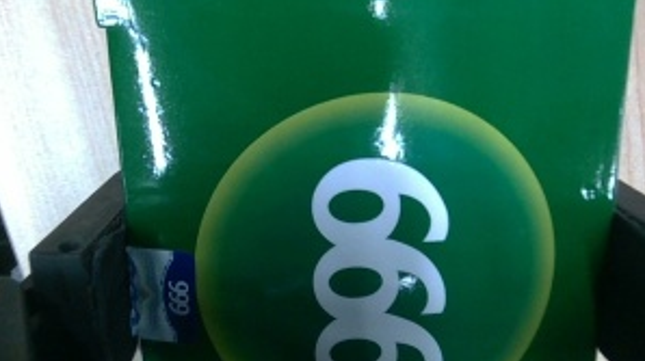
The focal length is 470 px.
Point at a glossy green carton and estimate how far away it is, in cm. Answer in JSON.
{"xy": [377, 111], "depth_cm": 6.8}
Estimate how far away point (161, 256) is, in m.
0.07
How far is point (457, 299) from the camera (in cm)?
7.4
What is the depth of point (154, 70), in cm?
6.8
